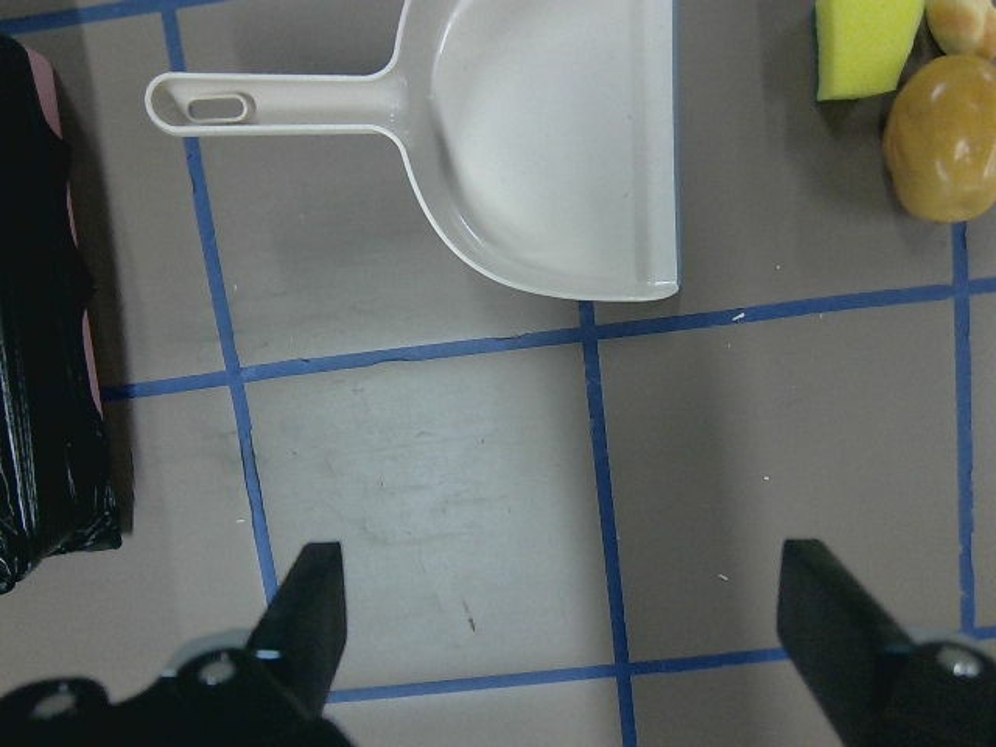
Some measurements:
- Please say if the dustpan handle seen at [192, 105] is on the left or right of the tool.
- Left.
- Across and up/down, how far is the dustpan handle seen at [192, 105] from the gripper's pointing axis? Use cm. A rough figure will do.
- 19 centimeters to the left and 13 centimeters up.
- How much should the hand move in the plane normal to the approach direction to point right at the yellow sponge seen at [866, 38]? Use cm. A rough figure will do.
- 19 centimeters to the right and 17 centimeters up.
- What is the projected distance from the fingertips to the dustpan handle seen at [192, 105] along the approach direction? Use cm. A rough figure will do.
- ~26 centimeters.
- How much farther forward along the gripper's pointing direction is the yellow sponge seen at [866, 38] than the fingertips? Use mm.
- ~308 millimeters.
